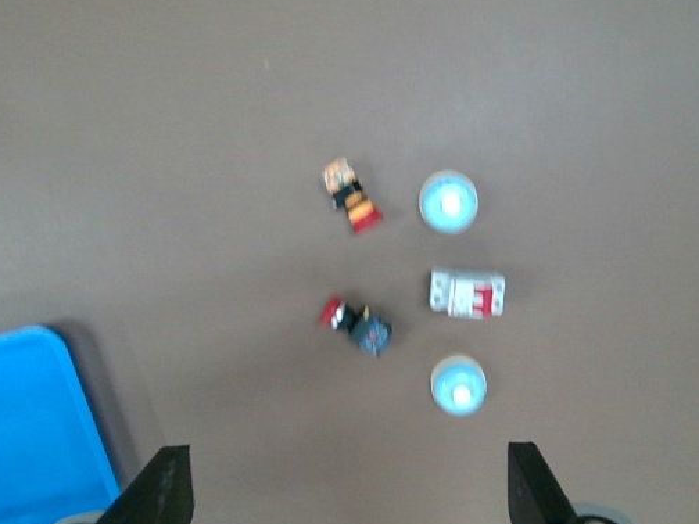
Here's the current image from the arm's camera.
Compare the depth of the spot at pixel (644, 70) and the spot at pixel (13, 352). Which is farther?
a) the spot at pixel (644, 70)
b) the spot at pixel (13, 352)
b
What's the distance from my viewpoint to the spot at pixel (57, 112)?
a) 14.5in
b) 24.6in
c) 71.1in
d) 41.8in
b
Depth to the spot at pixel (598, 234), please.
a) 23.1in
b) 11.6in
a
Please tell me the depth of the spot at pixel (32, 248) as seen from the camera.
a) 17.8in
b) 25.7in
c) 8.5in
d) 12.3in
b
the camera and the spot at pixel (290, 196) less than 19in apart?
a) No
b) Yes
a
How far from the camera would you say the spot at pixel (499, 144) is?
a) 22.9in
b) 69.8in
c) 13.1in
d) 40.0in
a
